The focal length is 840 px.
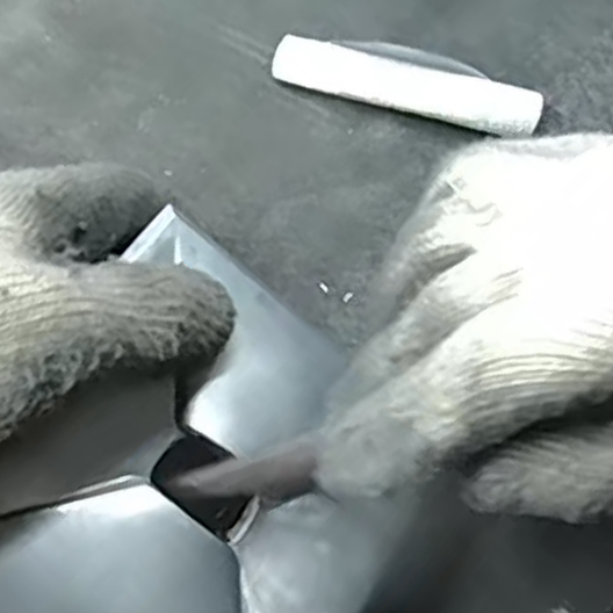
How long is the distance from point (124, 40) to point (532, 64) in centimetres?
18.7

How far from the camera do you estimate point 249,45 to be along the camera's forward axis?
1.232 ft

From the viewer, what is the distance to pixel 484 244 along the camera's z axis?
0.761ft

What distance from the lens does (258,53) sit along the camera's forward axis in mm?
374

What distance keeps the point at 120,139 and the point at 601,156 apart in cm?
21.5

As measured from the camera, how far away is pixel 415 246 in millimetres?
244

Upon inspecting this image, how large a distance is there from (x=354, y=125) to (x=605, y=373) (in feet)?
0.653

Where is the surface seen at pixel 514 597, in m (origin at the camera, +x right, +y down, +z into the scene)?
(0.077, 0.105, 0.318)

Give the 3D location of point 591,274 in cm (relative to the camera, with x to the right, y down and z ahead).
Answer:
(7.1, -0.8, 20.7)

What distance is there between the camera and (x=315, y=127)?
36.6 centimetres

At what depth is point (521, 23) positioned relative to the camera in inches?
14.89

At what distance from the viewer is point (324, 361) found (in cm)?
28.1

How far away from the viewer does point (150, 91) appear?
1.219 ft

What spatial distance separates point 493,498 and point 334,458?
4.4 cm

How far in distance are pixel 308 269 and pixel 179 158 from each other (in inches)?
2.97

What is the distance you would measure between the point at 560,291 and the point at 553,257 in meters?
0.013

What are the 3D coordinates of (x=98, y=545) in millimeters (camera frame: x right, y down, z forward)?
(-56, 64, 240)

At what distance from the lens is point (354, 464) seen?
0.219m
